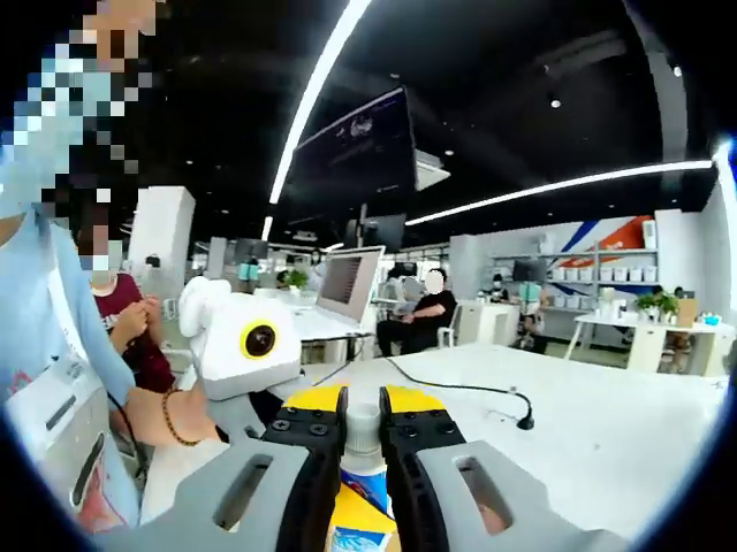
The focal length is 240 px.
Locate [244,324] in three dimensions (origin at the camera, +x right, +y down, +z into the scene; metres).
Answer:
(-0.073, 0.029, 0.133)

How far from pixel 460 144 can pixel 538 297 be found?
259.9cm

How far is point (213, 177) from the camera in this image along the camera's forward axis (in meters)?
3.560

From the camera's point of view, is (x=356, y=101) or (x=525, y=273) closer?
(x=356, y=101)

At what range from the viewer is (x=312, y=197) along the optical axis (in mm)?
857

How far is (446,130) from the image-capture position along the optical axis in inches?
98.17

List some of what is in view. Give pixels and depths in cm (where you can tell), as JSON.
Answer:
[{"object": "white cap", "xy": [363, 414], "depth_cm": 8.8}, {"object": "long white table", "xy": [599, 437]}, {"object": "laptop", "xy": [346, 282], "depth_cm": 79.7}]

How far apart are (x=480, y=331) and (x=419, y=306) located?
1.185m

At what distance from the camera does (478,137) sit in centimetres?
248.4

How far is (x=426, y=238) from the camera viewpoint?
19.326 ft

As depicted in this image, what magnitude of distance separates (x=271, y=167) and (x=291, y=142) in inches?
49.09

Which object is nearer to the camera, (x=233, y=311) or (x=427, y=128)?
(x=233, y=311)

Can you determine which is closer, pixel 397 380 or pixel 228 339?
pixel 228 339

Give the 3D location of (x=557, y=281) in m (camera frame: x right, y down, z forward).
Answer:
(3.771, 0.078, 3.681)

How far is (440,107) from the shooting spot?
2.127m

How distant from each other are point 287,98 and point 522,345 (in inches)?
186.92

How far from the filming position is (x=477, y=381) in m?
0.581

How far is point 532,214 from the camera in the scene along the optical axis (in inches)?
162.71
